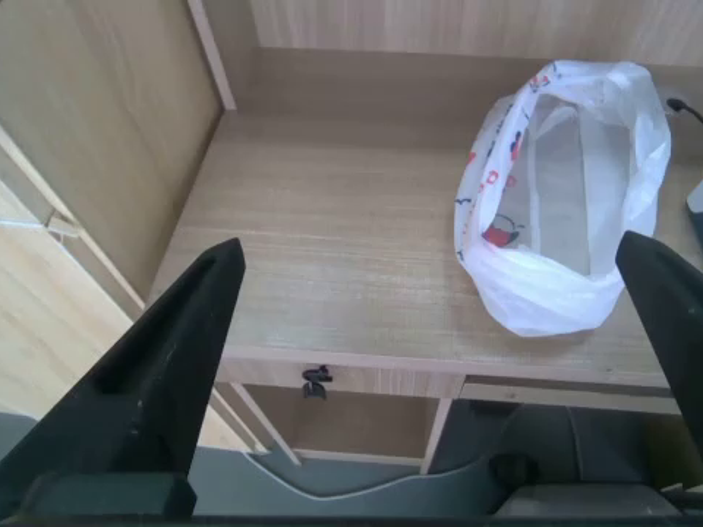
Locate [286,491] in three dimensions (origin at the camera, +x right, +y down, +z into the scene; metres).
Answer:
(-0.135, 0.473, 1.014)

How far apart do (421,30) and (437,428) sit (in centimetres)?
55.7

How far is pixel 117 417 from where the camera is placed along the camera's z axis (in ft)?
0.26

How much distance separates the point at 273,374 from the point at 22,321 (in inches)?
11.44

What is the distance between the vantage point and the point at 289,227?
1.684ft

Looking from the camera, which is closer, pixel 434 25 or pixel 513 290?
pixel 513 290

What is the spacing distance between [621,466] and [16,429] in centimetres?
132.2

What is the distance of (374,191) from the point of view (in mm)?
538

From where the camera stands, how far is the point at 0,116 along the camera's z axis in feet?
1.08

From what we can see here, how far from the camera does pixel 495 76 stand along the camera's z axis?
650mm

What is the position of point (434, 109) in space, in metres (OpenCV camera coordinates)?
(0.104, -0.195, 0.616)

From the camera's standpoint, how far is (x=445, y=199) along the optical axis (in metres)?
0.53

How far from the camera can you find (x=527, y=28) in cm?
62.8

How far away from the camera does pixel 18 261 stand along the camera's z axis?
17.31 inches

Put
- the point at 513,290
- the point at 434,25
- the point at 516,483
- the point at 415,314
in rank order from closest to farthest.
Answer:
the point at 513,290 < the point at 415,314 < the point at 434,25 < the point at 516,483

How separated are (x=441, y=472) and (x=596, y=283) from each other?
2.518 feet

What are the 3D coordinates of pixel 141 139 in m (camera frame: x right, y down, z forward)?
(-0.200, -0.118, 0.480)

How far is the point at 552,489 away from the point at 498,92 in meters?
0.80

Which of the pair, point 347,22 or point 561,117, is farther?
point 347,22

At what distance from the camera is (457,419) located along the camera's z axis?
3.495 feet

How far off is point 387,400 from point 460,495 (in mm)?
249

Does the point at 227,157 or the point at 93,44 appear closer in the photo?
the point at 93,44

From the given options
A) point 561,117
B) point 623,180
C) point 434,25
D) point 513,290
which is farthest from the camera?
point 434,25
